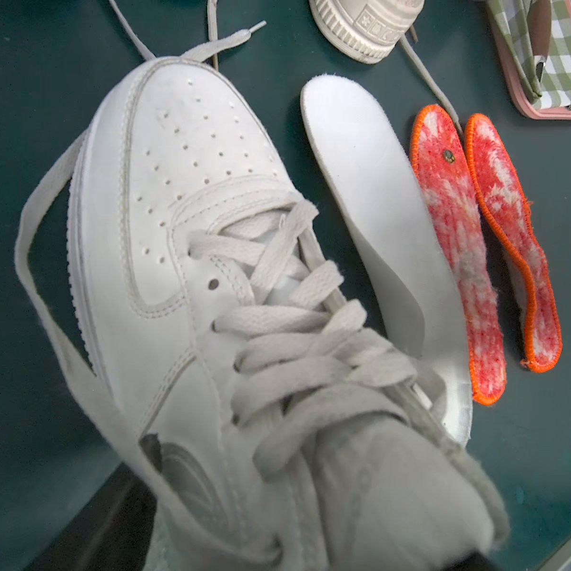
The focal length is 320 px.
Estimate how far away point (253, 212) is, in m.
0.121
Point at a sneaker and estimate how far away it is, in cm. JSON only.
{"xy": [184, 208], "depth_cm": 11.8}
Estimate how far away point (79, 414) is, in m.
0.136
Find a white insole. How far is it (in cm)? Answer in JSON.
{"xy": [360, 198], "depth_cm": 19.7}
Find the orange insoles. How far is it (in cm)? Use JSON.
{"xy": [456, 236], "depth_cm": 24.9}
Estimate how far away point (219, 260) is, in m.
0.109
